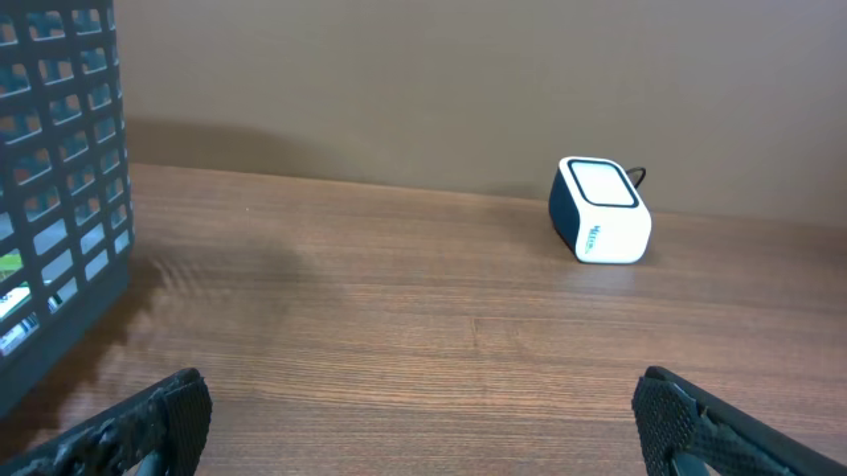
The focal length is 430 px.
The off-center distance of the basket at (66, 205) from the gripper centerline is 23.5 cm to the left.
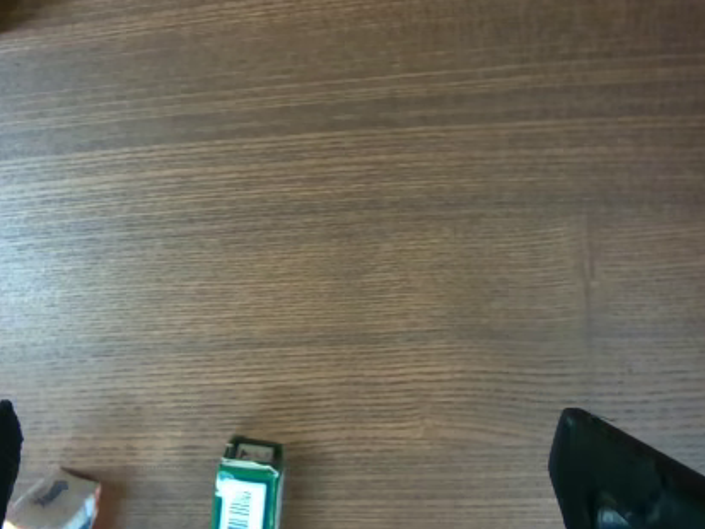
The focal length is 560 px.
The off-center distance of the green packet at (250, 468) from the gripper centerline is 1.5 cm to the left.
